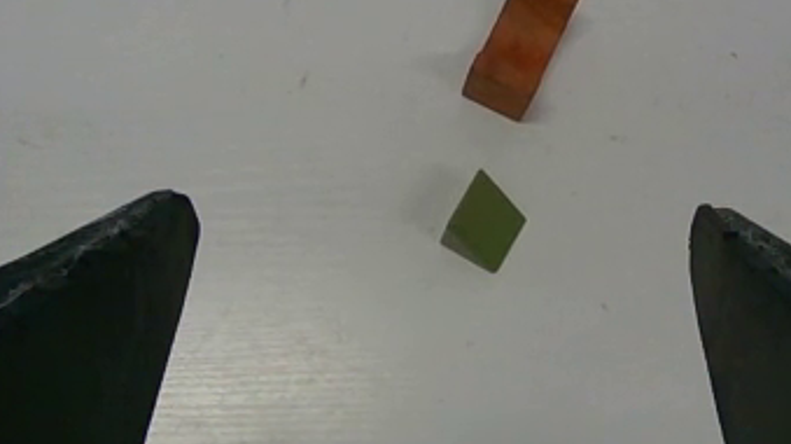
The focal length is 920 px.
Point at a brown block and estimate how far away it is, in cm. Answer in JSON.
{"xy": [507, 73], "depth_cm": 39.7}
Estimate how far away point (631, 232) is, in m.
0.41
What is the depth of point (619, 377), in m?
0.38
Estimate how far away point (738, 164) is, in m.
0.42
